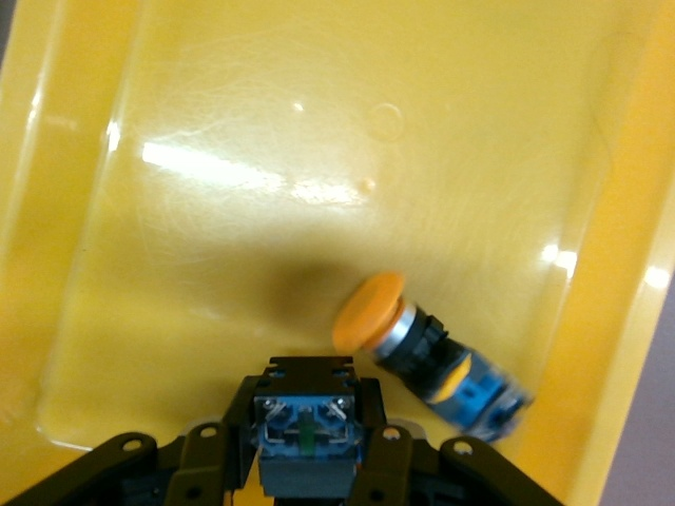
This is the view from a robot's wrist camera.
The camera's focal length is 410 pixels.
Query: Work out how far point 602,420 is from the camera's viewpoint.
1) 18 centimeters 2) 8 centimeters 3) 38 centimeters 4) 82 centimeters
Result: 1
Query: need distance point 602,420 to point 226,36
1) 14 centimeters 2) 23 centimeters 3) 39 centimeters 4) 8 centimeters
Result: 2
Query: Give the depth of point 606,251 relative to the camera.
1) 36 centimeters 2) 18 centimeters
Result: 2
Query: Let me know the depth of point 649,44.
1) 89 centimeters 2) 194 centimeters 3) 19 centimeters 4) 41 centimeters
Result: 3
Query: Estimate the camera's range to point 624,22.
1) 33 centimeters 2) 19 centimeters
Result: 2
